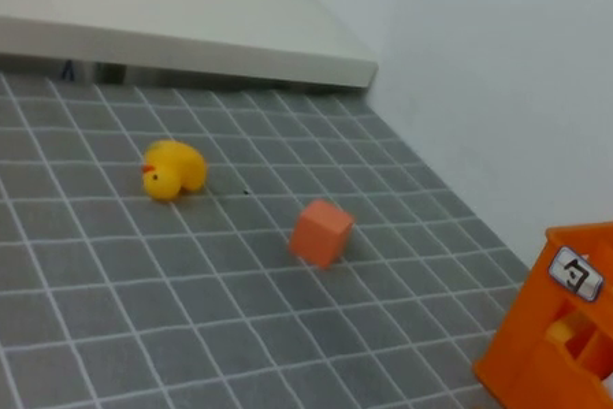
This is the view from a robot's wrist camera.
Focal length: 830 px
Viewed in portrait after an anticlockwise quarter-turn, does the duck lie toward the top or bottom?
Bottom
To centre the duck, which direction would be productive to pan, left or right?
Left
